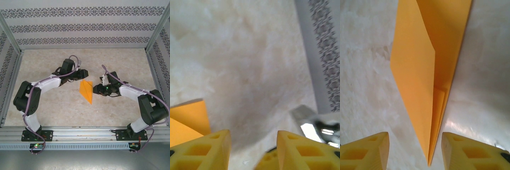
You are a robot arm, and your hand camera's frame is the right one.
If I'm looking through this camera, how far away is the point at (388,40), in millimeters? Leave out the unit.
191

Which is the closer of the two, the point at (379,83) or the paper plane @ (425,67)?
paper plane @ (425,67)

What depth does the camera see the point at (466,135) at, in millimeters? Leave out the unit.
132

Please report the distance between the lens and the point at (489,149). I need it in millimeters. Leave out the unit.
69

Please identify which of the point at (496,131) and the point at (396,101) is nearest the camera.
point at (496,131)

